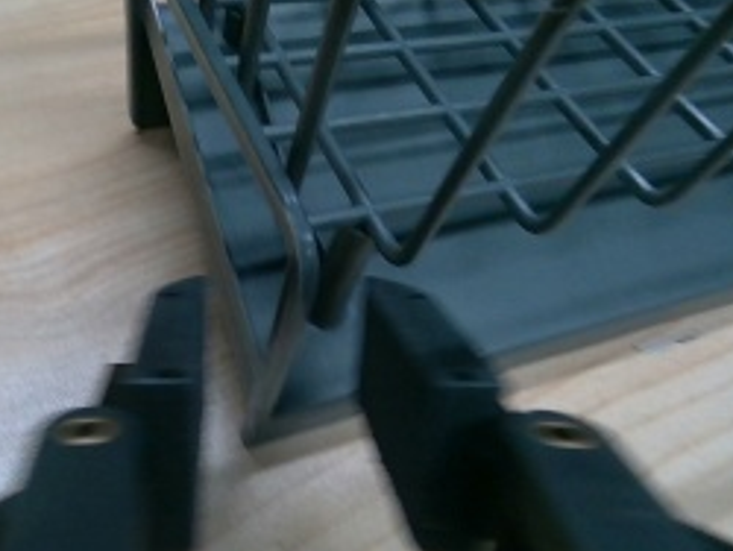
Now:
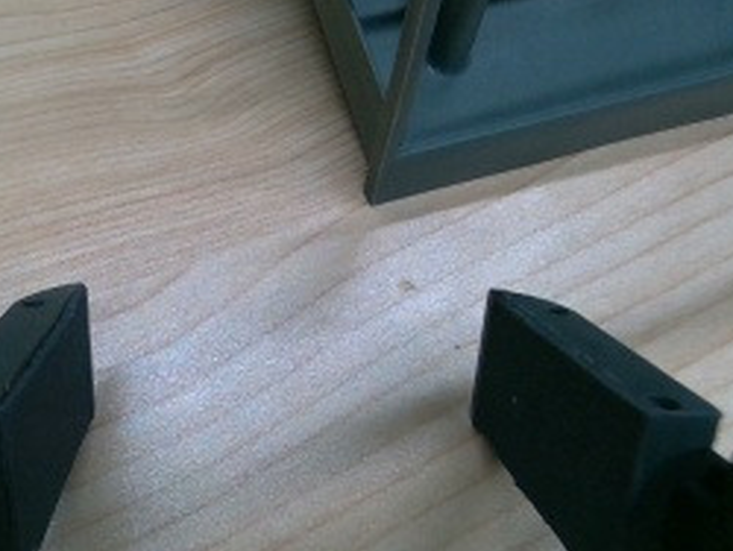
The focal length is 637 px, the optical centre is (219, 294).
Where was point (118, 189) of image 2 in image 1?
out of view
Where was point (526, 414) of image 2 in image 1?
on the gripper
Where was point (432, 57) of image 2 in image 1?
[312, 318]
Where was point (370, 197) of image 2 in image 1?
[247, 441]
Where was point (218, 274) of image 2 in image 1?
hidden
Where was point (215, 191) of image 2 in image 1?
hidden
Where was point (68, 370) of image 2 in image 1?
on the gripper
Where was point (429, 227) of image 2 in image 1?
[303, 473]
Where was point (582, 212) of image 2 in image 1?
hidden
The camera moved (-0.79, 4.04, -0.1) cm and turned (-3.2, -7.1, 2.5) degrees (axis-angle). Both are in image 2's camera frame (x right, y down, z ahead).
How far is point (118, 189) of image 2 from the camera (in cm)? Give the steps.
Same point in image 1: out of view, so can't triangulate
Estimated depth: about 12.9 cm
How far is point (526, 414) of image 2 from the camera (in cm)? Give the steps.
Same point in image 1: it moves with the camera, so can't triangulate
Estimated depth: about 8.0 cm
